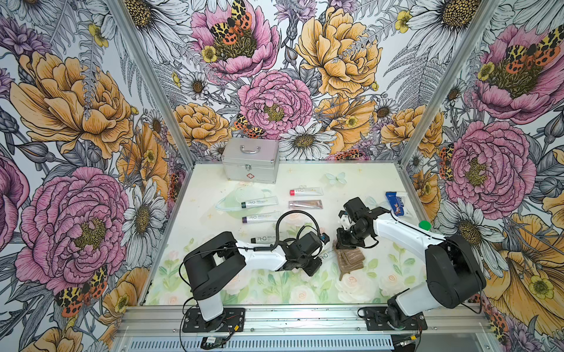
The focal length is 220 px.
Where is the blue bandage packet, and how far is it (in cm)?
(396, 202), 102.7 cm
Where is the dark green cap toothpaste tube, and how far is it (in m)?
(265, 201), 1.057 m
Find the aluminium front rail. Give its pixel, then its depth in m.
(268, 328), 0.744 m
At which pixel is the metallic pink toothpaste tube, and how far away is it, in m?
(315, 204), 1.056 m
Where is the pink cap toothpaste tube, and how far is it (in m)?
(310, 191), 1.092 m
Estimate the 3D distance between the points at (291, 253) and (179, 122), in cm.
84.5
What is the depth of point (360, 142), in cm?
117.9
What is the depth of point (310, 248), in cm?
70.5
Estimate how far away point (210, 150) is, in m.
1.22
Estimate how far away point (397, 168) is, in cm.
123.7
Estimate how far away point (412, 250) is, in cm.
53.2
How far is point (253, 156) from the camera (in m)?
1.05
